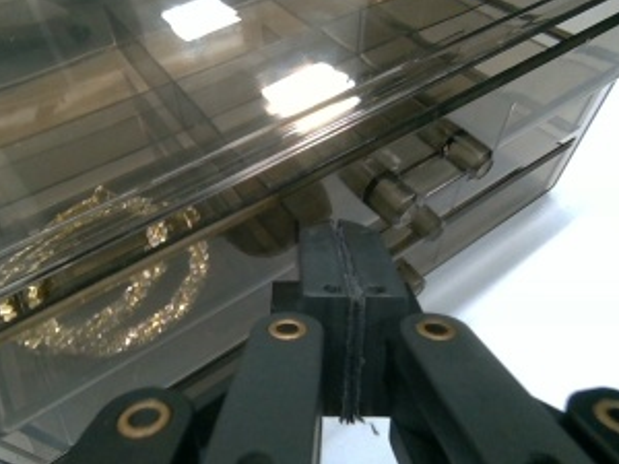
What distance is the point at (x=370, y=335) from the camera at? about 80 millimeters
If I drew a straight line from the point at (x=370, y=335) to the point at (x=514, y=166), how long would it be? about 127 millimeters
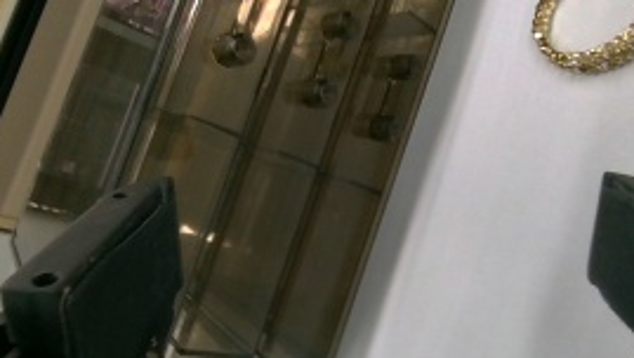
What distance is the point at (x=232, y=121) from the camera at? about 166 millimeters
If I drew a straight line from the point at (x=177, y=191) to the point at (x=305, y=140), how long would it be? about 48 millimeters
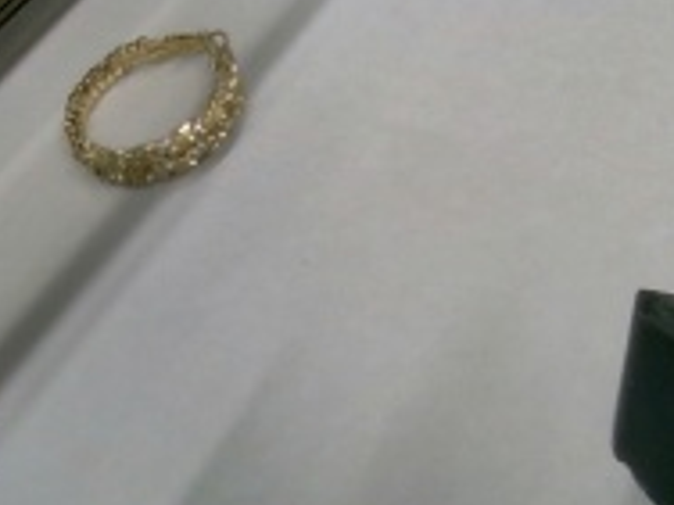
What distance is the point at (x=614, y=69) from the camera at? about 179 millimeters
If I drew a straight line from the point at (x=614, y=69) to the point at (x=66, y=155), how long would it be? about 126 millimeters
